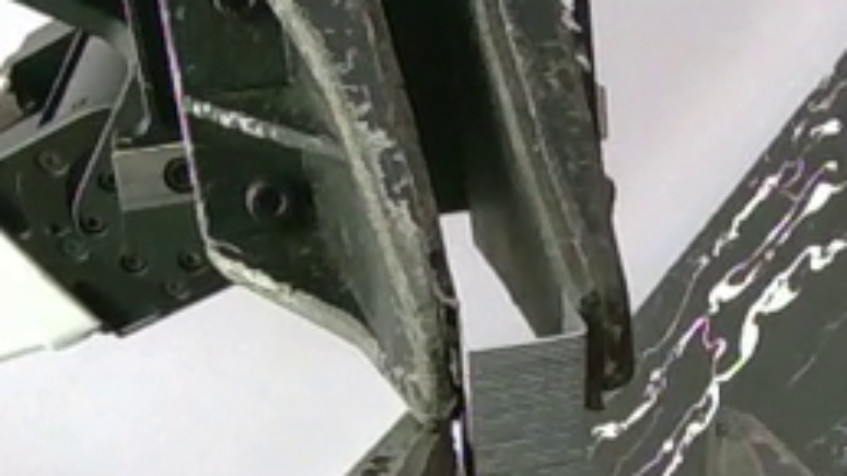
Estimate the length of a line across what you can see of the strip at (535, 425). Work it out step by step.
Real size ≈ 1.3 cm
Opposite edges: (463, 432), (588, 421)
Apparent size = sqrt((588 - 463)^2 + (432 - 421)^2) = 125 px
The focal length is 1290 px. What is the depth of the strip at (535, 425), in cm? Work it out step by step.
Distance = focal length * real size / apparent size = 1290 * 1.3 / 125 = 13.4 cm
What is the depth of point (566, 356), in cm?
13.0
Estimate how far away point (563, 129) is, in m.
0.14
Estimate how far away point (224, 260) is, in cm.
18.8
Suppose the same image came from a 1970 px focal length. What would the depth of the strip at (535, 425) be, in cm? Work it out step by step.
Distance = focal length * real size / apparent size = 1970 * 1.3 / 125 = 20.5 cm
